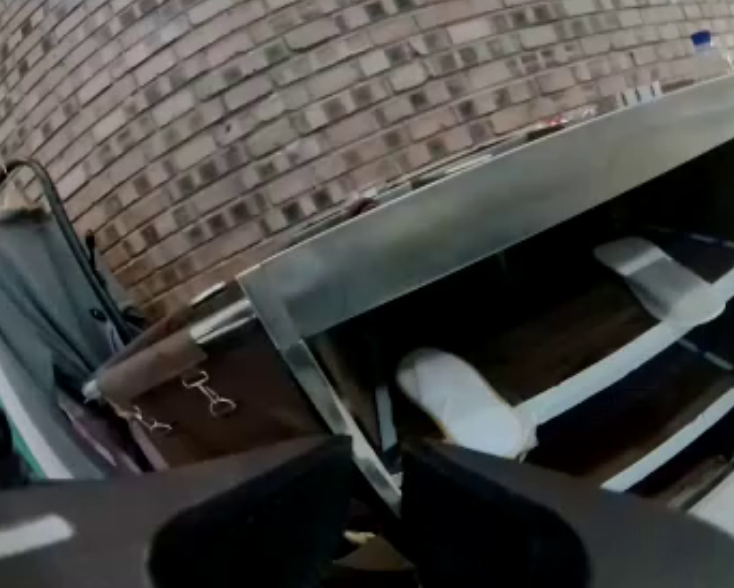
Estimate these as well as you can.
**Tell which is farther away: the spot at (593, 353) or the spot at (258, 11).
a. the spot at (593, 353)
b. the spot at (258, 11)**
b

**Nearer to camera: the spot at (353, 67), or the spot at (204, 224)?
a. the spot at (353, 67)
b. the spot at (204, 224)**
a

**hey which is further back, the spot at (131, 196) or the spot at (91, 344)
a. the spot at (91, 344)
b. the spot at (131, 196)**
b

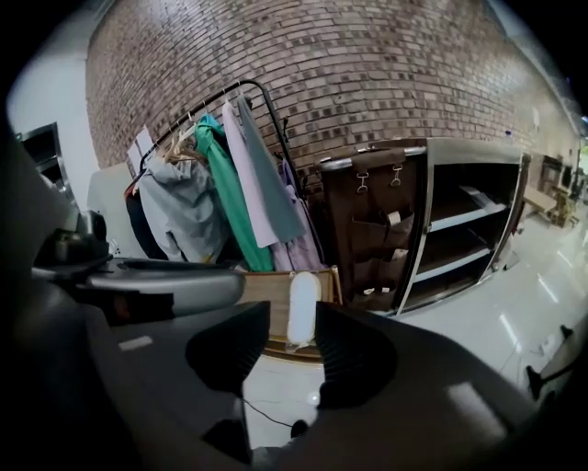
**Nearer to camera: the spot at (288, 189), or the spot at (392, 163)?
a. the spot at (288, 189)
b. the spot at (392, 163)**
b

**hey which is further back, the spot at (176, 211) or the spot at (411, 238)
a. the spot at (411, 238)
b. the spot at (176, 211)**
b

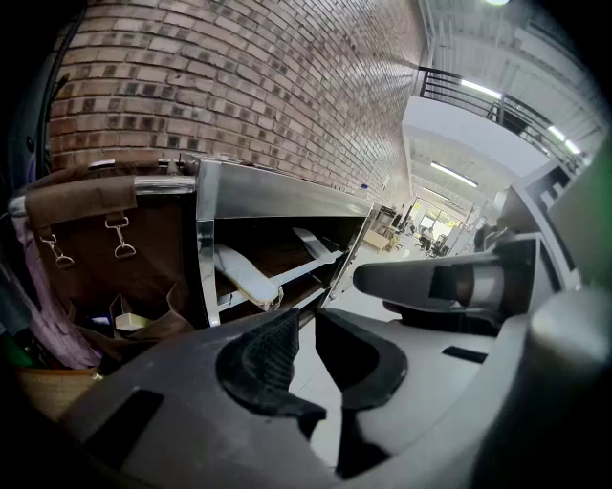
**Nearer to camera: the spot at (254, 267), or the spot at (307, 189)?
a. the spot at (254, 267)
b. the spot at (307, 189)**
b

**hey which is further back, the spot at (404, 145) or the spot at (201, 277)
a. the spot at (201, 277)
b. the spot at (404, 145)**
b

